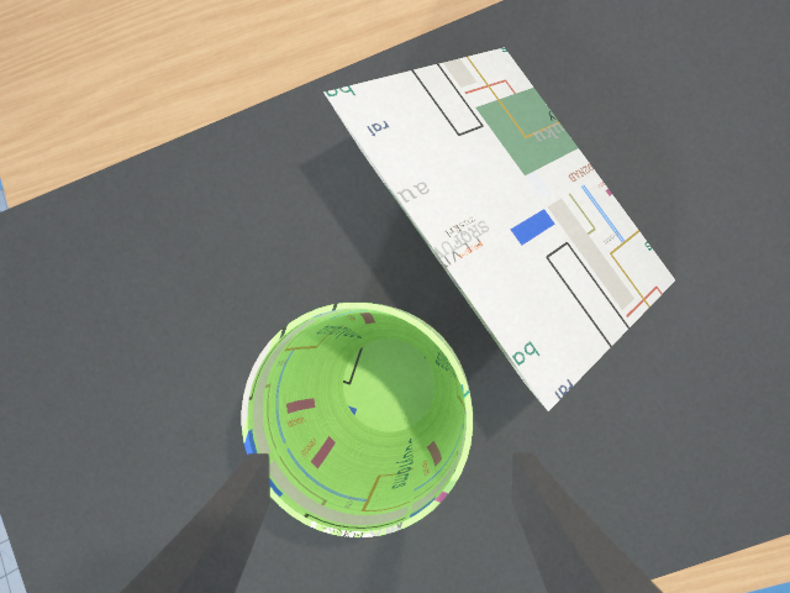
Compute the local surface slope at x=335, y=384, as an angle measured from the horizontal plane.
70 degrees
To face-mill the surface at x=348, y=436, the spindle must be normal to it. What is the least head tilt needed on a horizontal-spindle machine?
17 degrees
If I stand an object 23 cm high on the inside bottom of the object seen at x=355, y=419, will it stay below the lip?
no
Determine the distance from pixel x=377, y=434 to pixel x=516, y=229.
13 cm
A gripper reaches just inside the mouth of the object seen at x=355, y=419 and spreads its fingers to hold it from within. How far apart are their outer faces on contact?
8 cm
